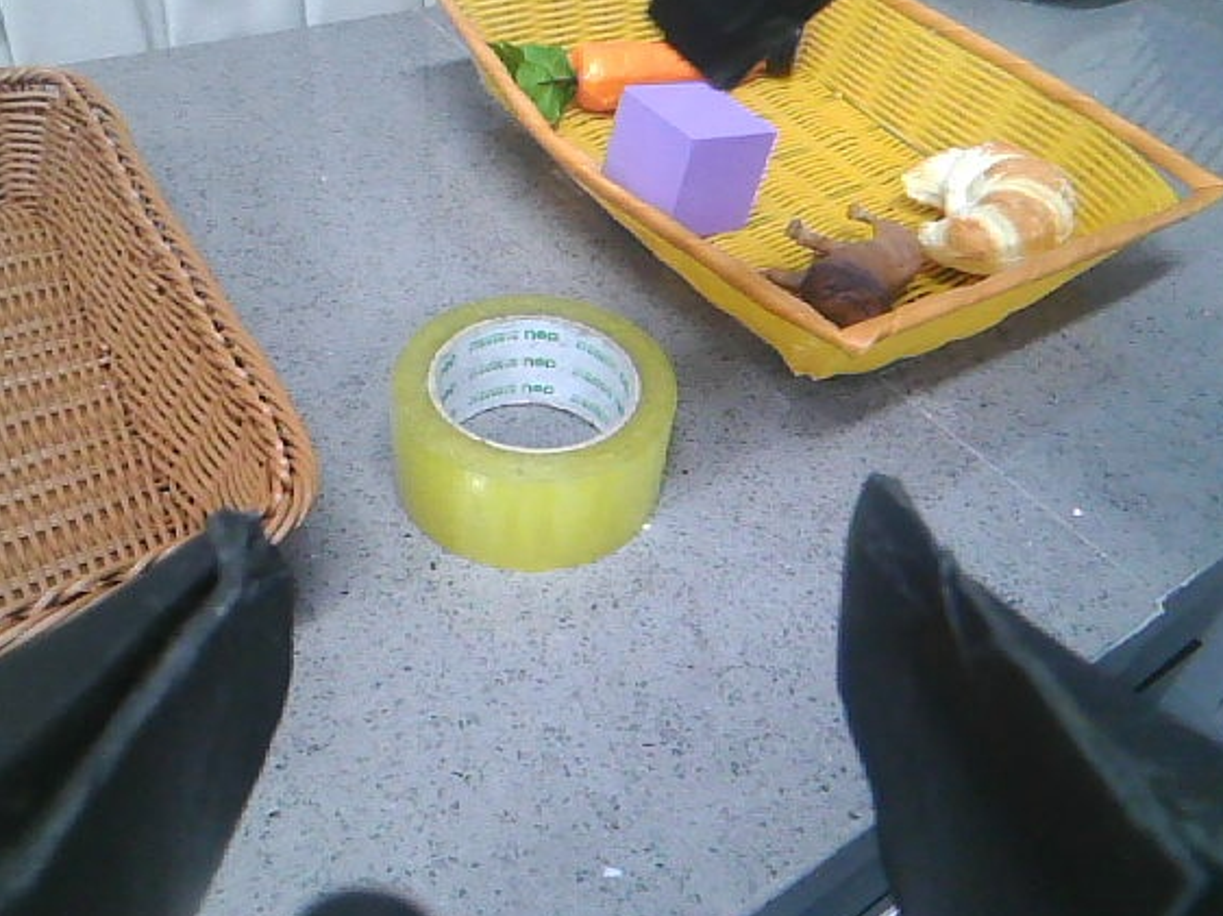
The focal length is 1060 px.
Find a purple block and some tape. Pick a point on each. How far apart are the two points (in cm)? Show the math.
Purple block: at (688, 146), depth: about 52.1 cm
Tape: at (499, 503), depth: about 37.9 cm
Gap across the image: about 17.4 cm
Depth gap = 52.1 - 37.9 = 14.2 cm
Total distance = sqrt(gap across the image^2 + depth gap^2) = sqrt(17.4^2 + 14.2^2) = 22.5 cm
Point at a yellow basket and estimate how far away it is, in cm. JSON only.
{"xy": [891, 85], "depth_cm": 69.2}
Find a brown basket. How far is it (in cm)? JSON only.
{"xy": [90, 401], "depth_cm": 42.9}
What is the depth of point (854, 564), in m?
0.11
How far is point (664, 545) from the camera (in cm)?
41.7
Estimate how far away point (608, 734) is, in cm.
35.2
